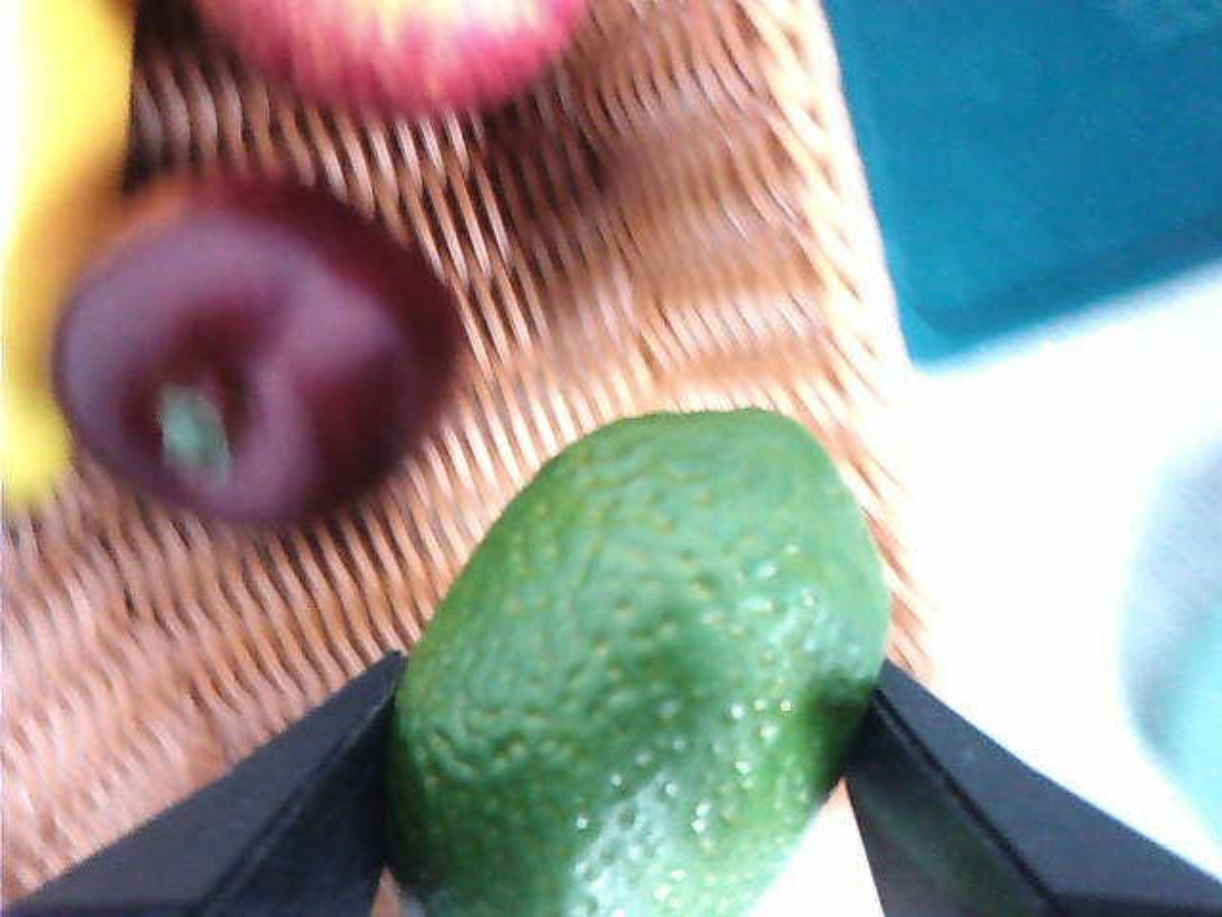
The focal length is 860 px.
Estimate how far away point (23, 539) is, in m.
0.178
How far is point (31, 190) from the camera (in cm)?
14.3
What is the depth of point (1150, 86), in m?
0.234
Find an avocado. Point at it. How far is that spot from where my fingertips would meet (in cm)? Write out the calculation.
Where the fingertips would meet: pixel (632, 667), depth ≈ 12.3 cm
Avocado: pixel (640, 669), depth ≈ 8.2 cm
Forward = object depth − fingertip depth = 8.2 − 12.3 = -4.1 cm
Right of the fingertips ≈ 0.0 cm
Down from the fingertips ≈ -1.0 cm
Total distance = √(forward² + right² + down²) = √((-4.1)² + 0.0² + (-1.0)²) = 4.2 cm
